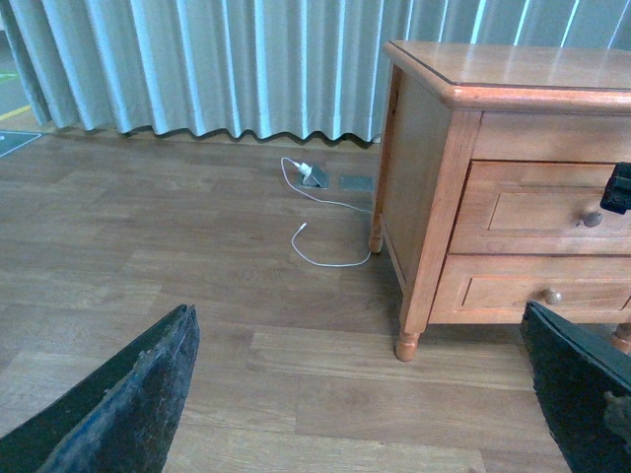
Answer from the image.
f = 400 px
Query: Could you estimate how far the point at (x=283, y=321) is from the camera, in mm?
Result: Looks like 833 millimetres.
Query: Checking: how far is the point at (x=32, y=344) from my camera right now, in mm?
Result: Close to 760 millimetres.
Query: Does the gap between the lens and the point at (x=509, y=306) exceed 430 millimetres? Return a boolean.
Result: True
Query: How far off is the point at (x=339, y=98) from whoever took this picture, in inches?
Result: 59.9 inches or so.
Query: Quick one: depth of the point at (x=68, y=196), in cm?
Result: Its depth is about 123.2 centimetres.
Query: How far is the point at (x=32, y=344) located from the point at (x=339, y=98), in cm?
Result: The distance is about 125.6 centimetres.
